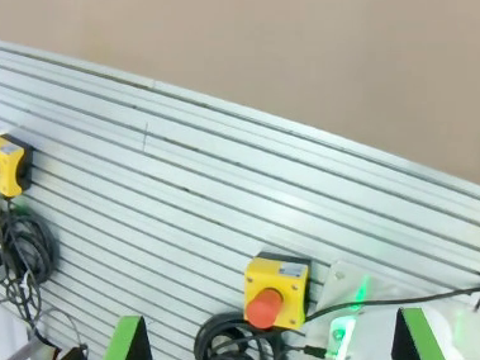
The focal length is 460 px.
(1) What width must the gripper clear to close on the red button at column 262, row 309, in cm? Answer in JSON.
Solution: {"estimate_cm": 3.5}
(2) For this image, determine the depth of the red button at column 262, row 309. (Unit: cm) Answer in JSON.
Solution: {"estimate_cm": 51.9}
